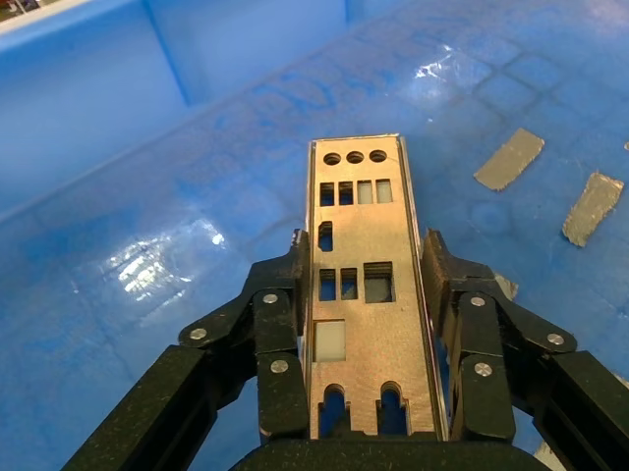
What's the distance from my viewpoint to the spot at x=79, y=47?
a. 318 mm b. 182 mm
b
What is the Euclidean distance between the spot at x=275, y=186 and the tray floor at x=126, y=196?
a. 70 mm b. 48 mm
a
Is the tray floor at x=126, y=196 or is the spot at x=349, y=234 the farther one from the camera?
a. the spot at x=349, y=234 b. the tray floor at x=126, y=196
b
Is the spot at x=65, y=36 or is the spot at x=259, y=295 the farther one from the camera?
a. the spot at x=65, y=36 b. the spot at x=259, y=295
a
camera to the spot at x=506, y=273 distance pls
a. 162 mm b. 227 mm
a
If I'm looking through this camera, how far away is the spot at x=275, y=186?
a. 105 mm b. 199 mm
b
